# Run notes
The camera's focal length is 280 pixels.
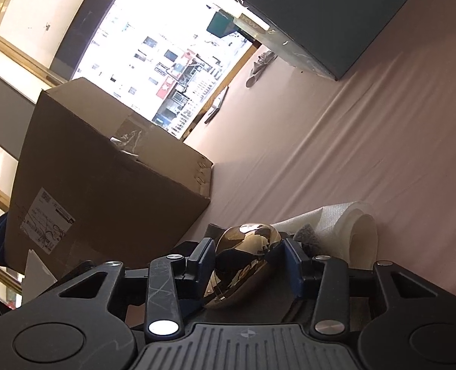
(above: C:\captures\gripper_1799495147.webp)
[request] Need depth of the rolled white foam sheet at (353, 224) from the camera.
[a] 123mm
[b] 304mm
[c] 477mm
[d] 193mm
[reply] [a] 123mm
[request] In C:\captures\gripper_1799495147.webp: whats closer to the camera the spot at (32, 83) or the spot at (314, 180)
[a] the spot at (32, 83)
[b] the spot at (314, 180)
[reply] [b] the spot at (314, 180)
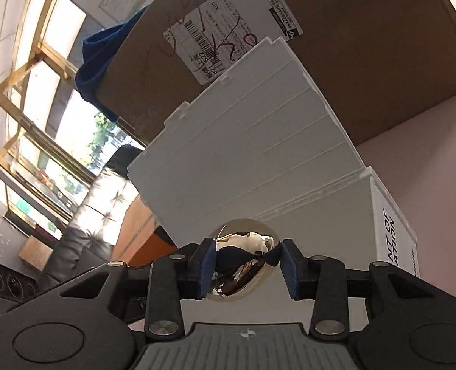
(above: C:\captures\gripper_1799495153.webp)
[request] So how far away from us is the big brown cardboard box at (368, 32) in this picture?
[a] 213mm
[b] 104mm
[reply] [a] 213mm
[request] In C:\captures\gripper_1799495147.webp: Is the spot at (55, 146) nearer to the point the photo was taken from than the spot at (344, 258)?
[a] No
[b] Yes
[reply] [a] No
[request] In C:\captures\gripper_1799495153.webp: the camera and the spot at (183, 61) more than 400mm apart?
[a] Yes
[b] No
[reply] [b] No
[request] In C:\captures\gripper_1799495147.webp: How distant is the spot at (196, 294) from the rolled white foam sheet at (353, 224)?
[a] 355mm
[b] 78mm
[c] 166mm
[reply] [b] 78mm
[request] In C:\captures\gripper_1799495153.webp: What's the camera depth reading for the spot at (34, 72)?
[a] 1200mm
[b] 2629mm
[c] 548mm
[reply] [b] 2629mm
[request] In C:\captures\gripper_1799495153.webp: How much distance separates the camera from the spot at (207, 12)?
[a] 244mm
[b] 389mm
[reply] [a] 244mm
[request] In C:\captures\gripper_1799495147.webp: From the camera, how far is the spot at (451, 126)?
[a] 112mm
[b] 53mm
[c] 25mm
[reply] [a] 112mm
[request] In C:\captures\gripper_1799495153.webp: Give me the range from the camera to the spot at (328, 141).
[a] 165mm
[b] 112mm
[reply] [a] 165mm
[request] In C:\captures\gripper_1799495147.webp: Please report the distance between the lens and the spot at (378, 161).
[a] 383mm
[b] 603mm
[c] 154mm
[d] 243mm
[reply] [c] 154mm
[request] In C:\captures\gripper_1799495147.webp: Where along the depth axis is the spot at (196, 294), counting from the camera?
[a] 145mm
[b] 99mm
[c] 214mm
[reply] [b] 99mm
